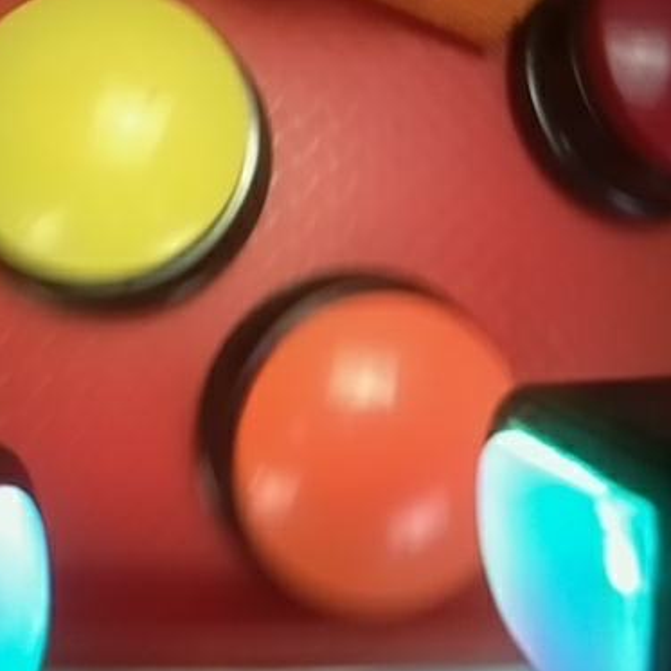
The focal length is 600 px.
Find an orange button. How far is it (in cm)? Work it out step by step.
Location: (358, 456)
Edge pixels: (338, 611), (394, 292)
Apparent size = √((394 − 338)² + (611 − 292)²) = 324 px
Physical size ≈ 7.4 cm
Depth = focal length × physical size / apparent size = 600 × 7.4 / 324 = 13.7 cm
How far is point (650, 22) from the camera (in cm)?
15.6
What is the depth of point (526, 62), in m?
0.173
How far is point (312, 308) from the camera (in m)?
0.143
